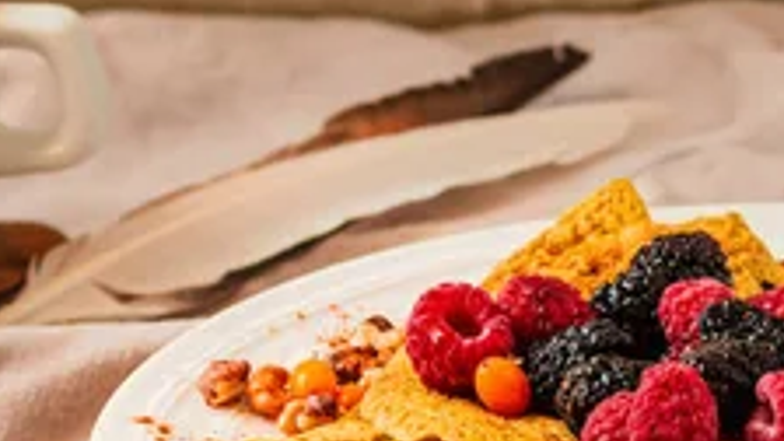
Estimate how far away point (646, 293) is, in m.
1.138
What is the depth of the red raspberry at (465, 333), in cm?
110.7
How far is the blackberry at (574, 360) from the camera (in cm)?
110.4
